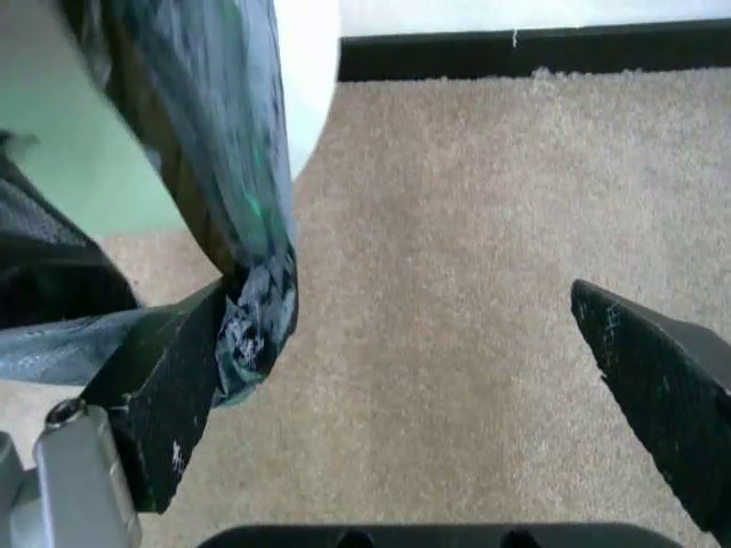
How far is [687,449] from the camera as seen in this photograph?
0.253ft

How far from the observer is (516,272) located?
42.8 centimetres

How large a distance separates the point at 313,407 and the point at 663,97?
530 mm

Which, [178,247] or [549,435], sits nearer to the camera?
[549,435]

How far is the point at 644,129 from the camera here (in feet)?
1.53

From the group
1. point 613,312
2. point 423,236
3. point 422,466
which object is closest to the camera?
point 613,312

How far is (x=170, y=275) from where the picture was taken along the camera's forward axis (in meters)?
0.45

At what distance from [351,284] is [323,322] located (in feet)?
0.15

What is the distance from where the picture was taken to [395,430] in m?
0.37

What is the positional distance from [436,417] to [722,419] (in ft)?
1.05

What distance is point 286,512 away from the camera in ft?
1.16

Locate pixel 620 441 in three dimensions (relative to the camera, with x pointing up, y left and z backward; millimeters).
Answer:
(-122, -253, -353)

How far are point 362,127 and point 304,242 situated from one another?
0.507 ft

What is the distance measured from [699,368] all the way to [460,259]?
369 millimetres

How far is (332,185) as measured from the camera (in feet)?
1.60

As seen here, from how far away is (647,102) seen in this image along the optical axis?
47.6 centimetres

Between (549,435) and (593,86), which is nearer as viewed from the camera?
(549,435)

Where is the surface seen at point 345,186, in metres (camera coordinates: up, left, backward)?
(0.086, 0.020, -0.485)

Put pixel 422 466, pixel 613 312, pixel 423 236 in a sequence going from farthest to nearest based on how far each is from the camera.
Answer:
1. pixel 423 236
2. pixel 422 466
3. pixel 613 312

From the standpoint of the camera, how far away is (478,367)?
393 mm

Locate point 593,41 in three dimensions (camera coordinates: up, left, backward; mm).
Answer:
(223, -298, -466)

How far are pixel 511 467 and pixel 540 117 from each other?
34.2 cm
